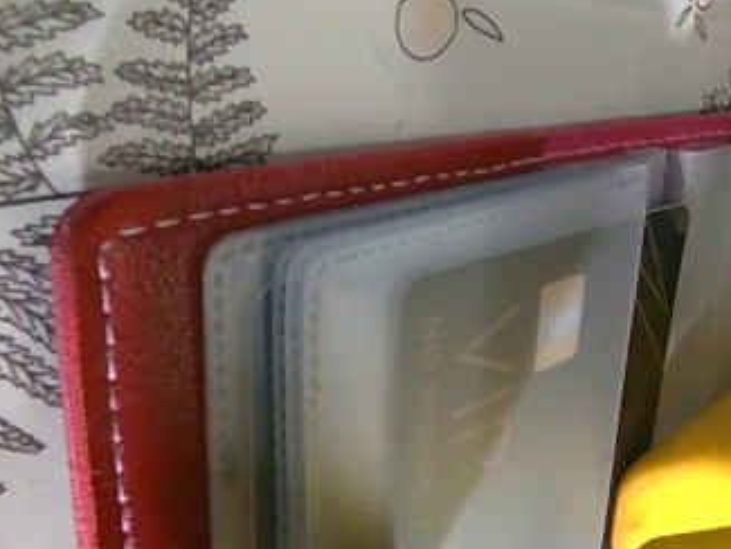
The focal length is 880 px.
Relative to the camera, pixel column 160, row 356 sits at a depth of 7.4cm.
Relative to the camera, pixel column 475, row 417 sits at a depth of 9.8cm.
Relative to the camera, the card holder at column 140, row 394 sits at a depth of 7.4cm.
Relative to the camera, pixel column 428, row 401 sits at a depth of 9.2cm.
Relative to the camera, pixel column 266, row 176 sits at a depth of 7.9cm.
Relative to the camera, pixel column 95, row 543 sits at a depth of 7.6cm.
